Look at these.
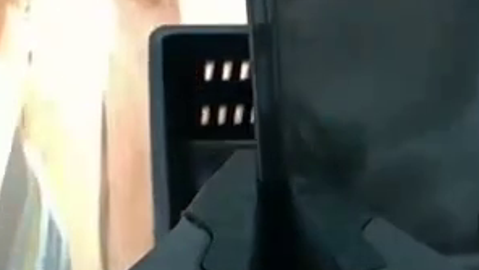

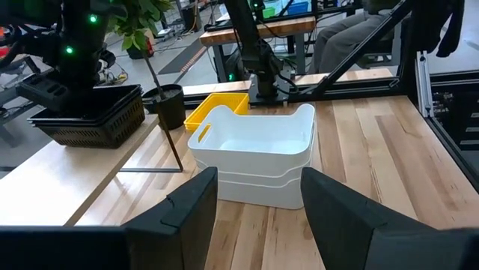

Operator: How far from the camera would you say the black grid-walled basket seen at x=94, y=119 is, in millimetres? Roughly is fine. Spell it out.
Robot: three hundred forty-nine millimetres
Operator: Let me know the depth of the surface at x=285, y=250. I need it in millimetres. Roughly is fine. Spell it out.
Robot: three hundred fifty-five millimetres
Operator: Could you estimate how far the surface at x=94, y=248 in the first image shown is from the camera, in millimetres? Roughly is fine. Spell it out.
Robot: two hundred three millimetres
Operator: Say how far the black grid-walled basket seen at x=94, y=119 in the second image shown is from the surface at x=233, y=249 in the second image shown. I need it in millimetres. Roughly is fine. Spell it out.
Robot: two hundred eighty-three millimetres
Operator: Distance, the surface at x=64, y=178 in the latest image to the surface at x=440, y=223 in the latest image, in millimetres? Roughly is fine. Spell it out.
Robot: five hundred forty-nine millimetres
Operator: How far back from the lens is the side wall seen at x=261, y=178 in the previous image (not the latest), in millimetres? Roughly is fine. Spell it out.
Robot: ninety-one millimetres
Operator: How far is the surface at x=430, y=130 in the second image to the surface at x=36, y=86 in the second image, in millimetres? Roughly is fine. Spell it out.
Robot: six hundred ninety-four millimetres
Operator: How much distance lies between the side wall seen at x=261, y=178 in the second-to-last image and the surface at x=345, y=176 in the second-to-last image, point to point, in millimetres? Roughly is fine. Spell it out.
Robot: fifty-five millimetres
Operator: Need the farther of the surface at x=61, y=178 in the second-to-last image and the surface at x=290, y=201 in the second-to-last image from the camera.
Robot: the surface at x=61, y=178 in the second-to-last image
